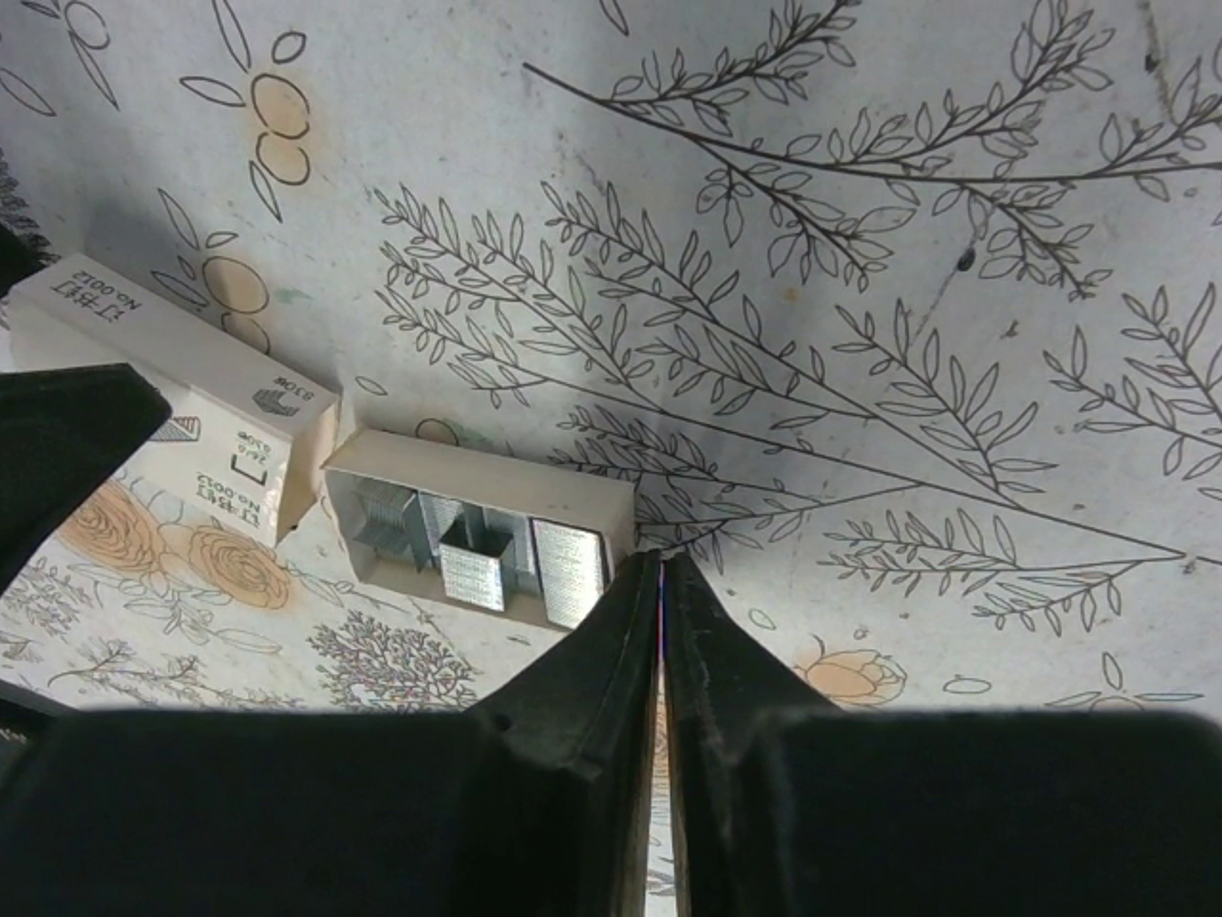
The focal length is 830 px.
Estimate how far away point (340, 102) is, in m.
0.12
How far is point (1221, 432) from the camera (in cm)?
11.0
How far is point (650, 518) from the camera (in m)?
0.15
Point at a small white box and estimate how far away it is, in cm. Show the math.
Position in the image: (535, 516)
Opposite edges: (331, 501), (619, 561)
Apparent size = √((619 - 331)² + (561 - 501)²) = 294 px
True size ≈ 5.4 cm
Distance from the camera = focal length × true size / apparent size = 830 × 5.4 / 294 = 15.2 cm
